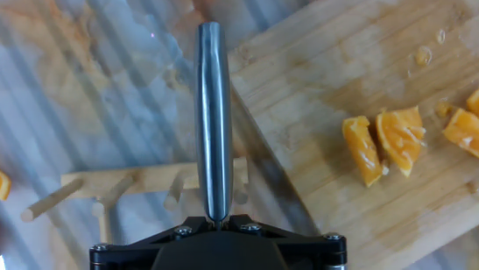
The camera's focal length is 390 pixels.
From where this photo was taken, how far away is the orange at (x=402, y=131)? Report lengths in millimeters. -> 305
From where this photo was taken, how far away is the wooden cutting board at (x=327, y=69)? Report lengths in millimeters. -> 327
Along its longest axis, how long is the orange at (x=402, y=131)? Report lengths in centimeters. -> 4.6
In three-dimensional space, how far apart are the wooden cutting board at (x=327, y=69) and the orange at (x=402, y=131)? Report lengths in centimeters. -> 7.5
